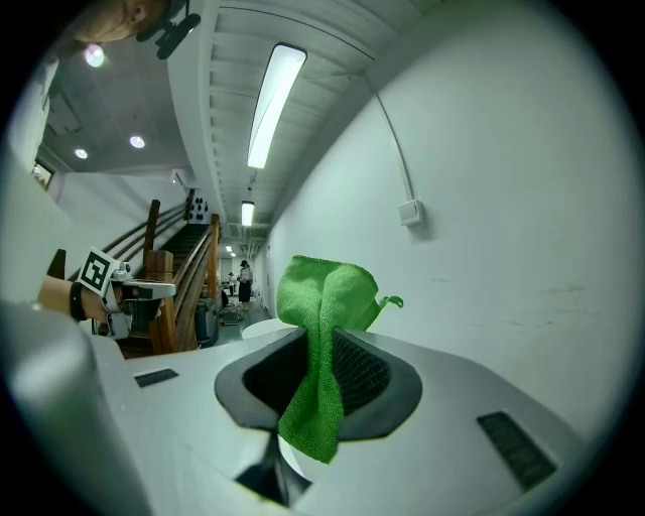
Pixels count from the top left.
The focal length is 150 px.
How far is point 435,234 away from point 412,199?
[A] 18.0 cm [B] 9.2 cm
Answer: [A]
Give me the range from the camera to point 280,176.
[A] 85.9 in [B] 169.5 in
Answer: [A]
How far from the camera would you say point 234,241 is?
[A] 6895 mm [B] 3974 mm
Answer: [B]
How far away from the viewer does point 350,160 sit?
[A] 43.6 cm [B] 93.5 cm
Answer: [B]
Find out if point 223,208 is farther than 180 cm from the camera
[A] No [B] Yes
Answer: [B]
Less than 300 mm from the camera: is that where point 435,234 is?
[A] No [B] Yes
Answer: [A]
